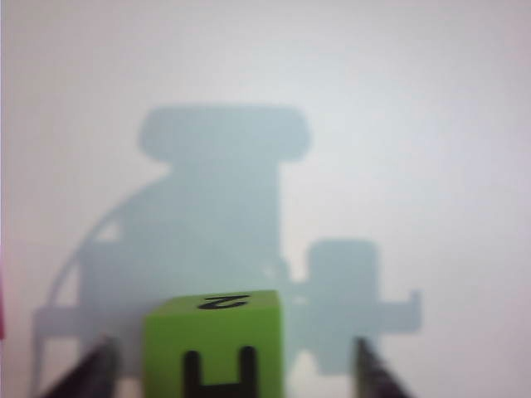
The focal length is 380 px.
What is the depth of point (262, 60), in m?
0.199
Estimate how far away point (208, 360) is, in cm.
13.5
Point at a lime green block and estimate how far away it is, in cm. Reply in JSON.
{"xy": [214, 325], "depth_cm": 13.7}
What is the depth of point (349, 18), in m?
0.203
